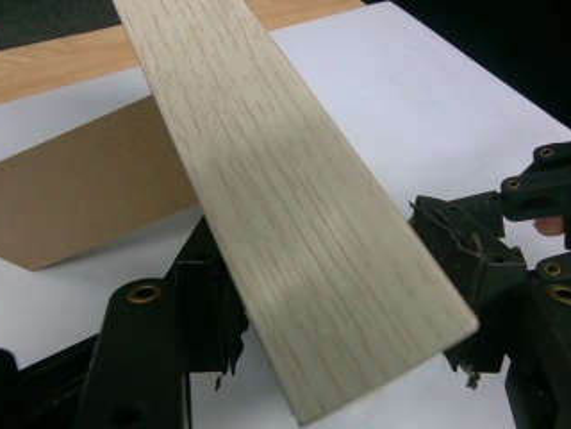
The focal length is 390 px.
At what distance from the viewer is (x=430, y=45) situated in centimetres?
43.8

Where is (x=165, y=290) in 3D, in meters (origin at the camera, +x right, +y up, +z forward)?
(-0.023, -0.014, 0.074)

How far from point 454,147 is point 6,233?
0.336 m

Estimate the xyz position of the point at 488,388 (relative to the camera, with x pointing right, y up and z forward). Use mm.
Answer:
(120, -103, 224)

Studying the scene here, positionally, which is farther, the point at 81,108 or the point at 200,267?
the point at 81,108

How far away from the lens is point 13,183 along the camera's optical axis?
187 mm

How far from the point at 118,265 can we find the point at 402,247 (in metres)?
0.211

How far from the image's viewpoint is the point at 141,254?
24.5 centimetres

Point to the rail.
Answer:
(311, 215)

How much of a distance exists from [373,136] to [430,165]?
54mm

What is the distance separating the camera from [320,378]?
0.229 ft

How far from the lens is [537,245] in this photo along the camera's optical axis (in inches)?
11.38

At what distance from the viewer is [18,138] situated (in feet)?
0.935

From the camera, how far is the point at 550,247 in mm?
289

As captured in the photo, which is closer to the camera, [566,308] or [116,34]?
[566,308]

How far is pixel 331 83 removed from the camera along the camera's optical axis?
0.372 m

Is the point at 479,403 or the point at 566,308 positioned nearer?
the point at 566,308

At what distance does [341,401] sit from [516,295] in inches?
1.61
